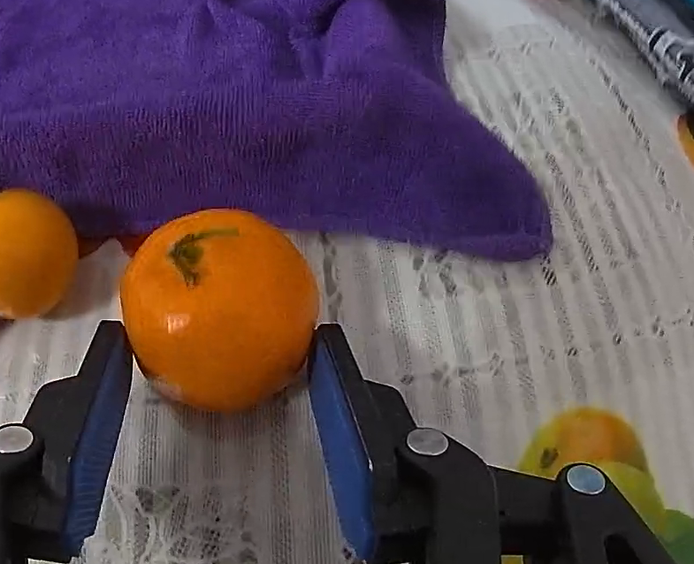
> Give me the range from the camera to the large orange at 218,307. (in mm) No need to be exact. Answer in a sentence.
The picture puts the large orange at 218,307 at a depth of 101 mm.
> i need the depth for the purple towel at 77,57
(in mm) No need to be exact. Answer in a sentence.
Relative to the camera, the purple towel at 77,57 sits at a depth of 183 mm.
> Find the depth of the spot at 278,249. (in mm) No need to be exact. Answer in a sentence.
The camera sees the spot at 278,249 at a depth of 114 mm.
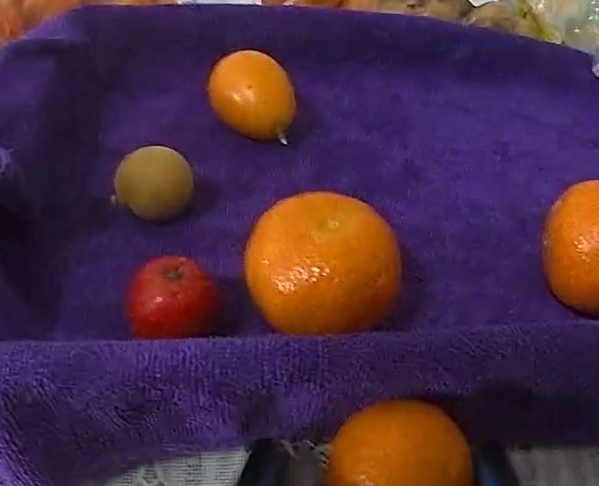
> Give me the range from the camera to the spot at 345,112. (in mm) No need to be exact. Answer in a sentence.
The picture puts the spot at 345,112 at a depth of 242 mm.
> i need the depth for the spot at 209,269
(in mm) No need to be exact. Answer in a sentence.
Relative to the camera, the spot at 209,269 sits at a depth of 164 mm.
> Find the depth of the spot at 565,76. (in mm) No need to be exact. Answer in a sentence.
The camera sees the spot at 565,76 at a depth of 271 mm.
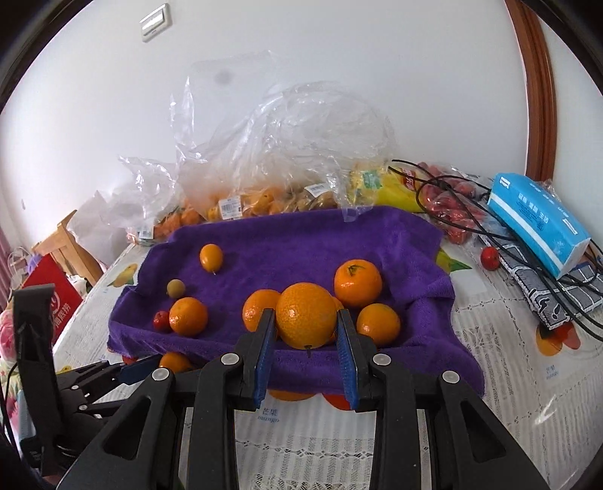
> Give me the range from the camera to the spot at 294,395. (in mm) No need to be exact. Answer in a sentence.
The picture puts the spot at 294,395 at a depth of 156 mm.
> i need the depth for the purple towel at 339,241
(in mm) No need to be exact. Answer in a sentence.
Relative to the camera, the purple towel at 339,241 sits at a depth of 294 mm.
> Find the depth of the spot at 328,327. (in mm) No need to be exact. Answer in a sentence.
The camera sees the spot at 328,327 at a depth of 107 mm.
